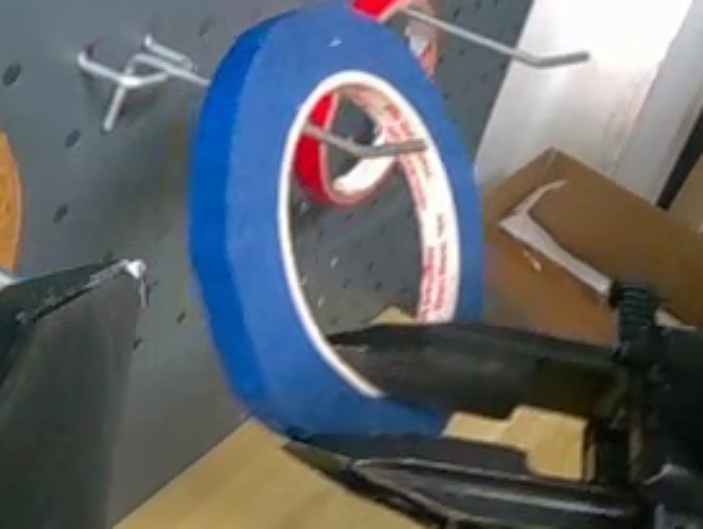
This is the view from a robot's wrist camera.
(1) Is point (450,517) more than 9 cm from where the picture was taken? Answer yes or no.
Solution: Yes
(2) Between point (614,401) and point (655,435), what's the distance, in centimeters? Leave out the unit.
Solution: 2.7
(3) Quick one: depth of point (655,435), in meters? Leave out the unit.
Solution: 0.210
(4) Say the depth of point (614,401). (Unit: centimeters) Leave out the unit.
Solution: 23.7
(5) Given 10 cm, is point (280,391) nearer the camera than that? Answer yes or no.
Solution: No
